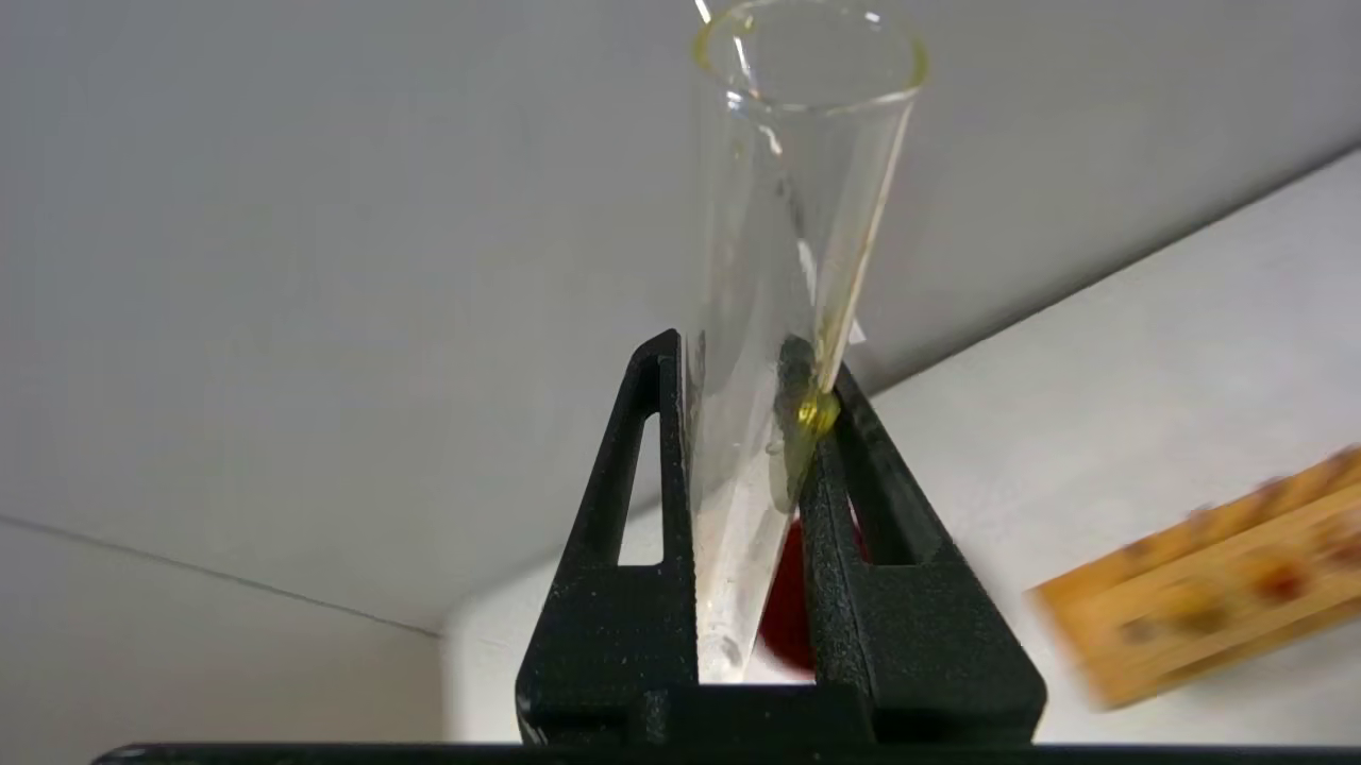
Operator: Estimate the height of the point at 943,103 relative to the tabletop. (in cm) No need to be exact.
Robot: 20
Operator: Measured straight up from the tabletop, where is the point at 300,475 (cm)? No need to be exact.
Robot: 20
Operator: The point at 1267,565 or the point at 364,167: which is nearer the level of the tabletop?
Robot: point at 1267,565
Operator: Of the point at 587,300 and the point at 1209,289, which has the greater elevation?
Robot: point at 587,300
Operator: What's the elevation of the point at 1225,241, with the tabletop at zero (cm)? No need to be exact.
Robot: 0
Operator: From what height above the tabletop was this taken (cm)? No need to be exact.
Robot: 43
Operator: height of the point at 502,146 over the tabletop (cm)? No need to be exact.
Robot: 30
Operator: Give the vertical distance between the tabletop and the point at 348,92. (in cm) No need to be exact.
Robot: 35
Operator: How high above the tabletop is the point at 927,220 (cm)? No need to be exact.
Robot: 13
